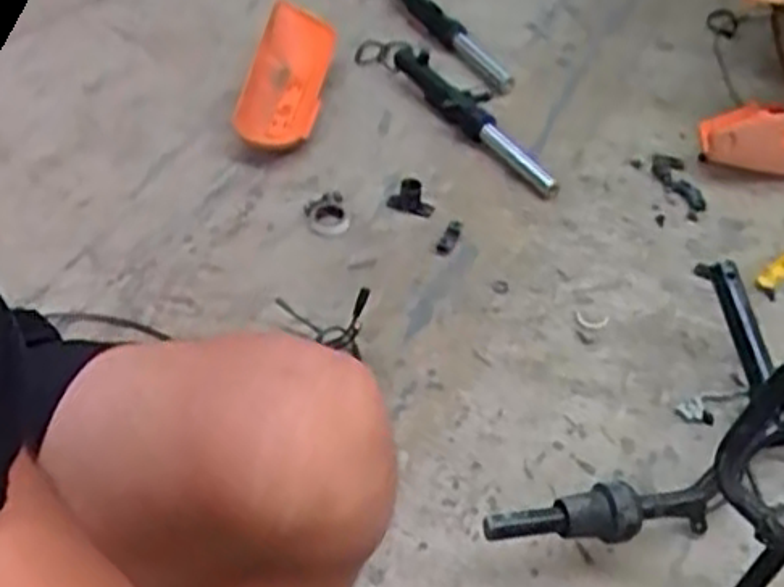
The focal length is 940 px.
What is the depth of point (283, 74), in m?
1.234
